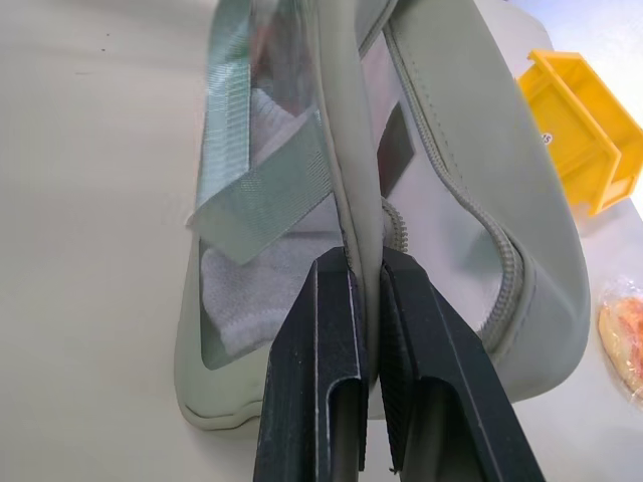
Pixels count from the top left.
far object the spot at pixel (126, 27) vs the spot at pixel (487, 201) ... spot at pixel (126, 27)
the spot at pixel (562, 337)-to-spot at pixel (433, 162) depth gap (cm) ... 2.0
less depth (the spot at pixel (96, 61) vs the spot at pixel (600, 384)) ... spot at pixel (96, 61)
the spot at pixel (363, 123) depth (from camera) (cm) ... 8.2
